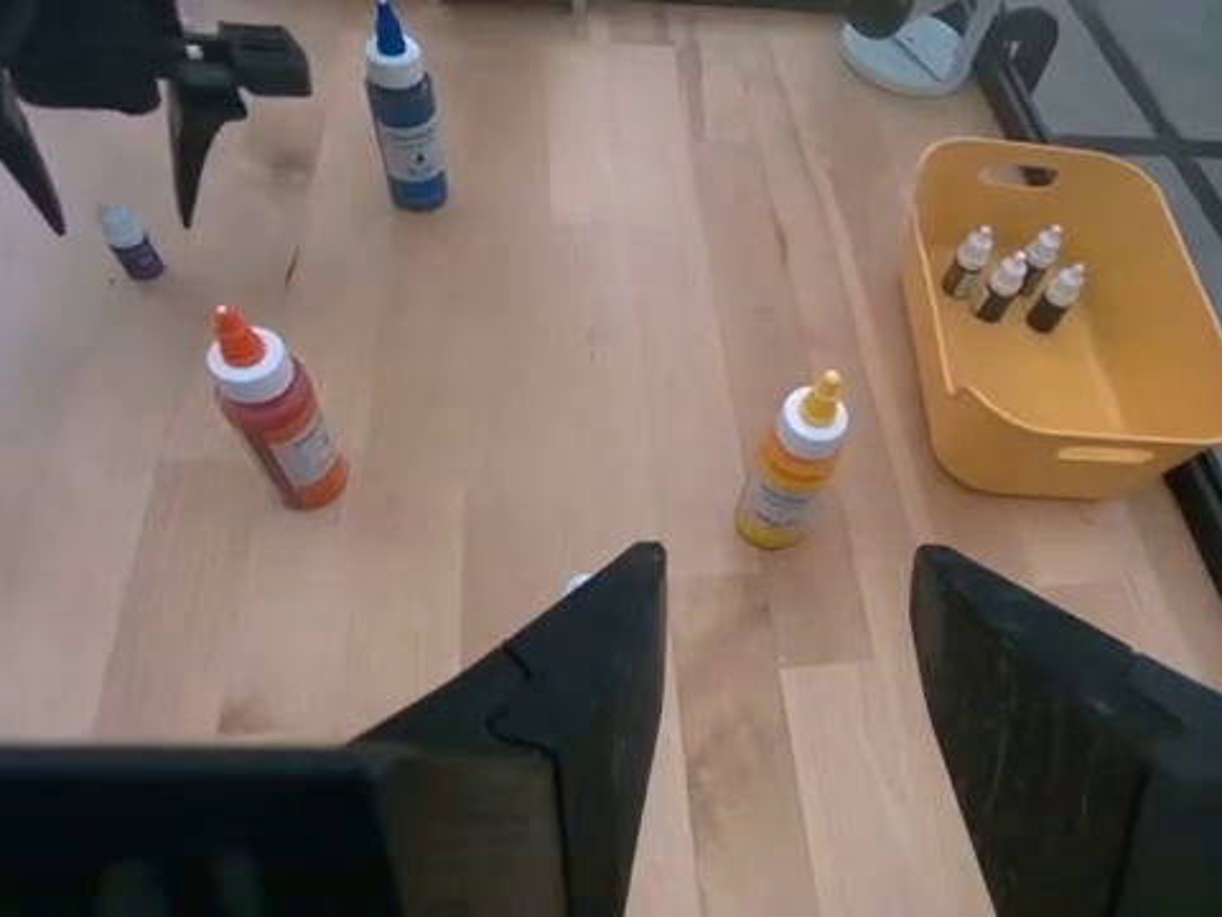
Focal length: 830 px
**Viewing this image upside down (turned, not mirrored), which side of the orange bottle seen at (263,383) is the yellow bottle seen at (795,467) on, right or left?**
left

**Sweeping your eyes left to right across the picture, which one do you see second, the orange bottle seen at (263,383) or the yellow bottle seen at (795,467)?**
the yellow bottle

